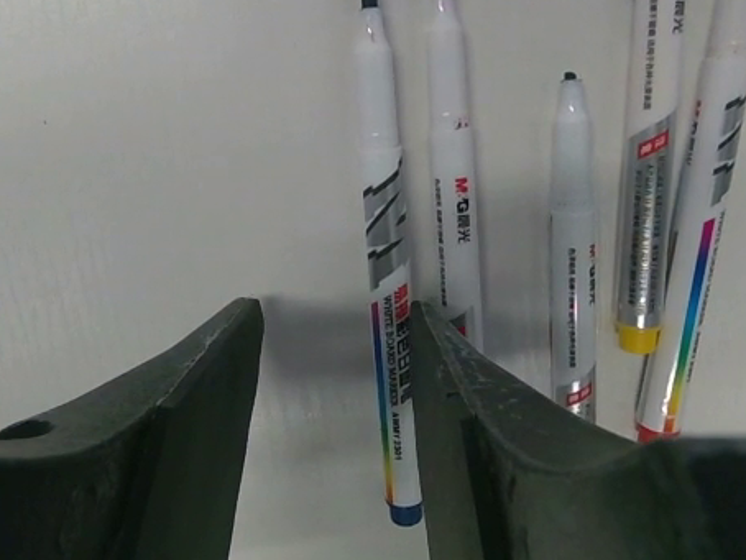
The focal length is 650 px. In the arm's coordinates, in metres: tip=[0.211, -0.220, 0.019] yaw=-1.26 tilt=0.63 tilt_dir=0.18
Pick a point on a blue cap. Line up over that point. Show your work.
Blue cap: at (405, 514)
Going straight down, the gripper lands at: (360, 308)
Offset right in the image ≈ 0.010 m
Offset up in the image ≈ -0.056 m
Image right, in the arm's axes = (cos(yaw), sin(yaw)) = (cos(-1.26), sin(-1.26)) = (0.306, -0.952)
Image up, in the arm's axes = (-sin(yaw), cos(yaw)) = (0.952, 0.306)
Move = offset right × image right + offset up × image up = 0.010 × (0.306, -0.952) + (-0.056) × (0.952, 0.306) = (-0.050, -0.027) m
New position = tip + move = (0.211, -0.220) + (-0.050, -0.027) = (0.161, -0.247) m
Distance to move = √((-0.050)² + (-0.027)²) = 0.057 m
Lined up already (within 0.02 m)? 0.057 ≥ 0.02, so no
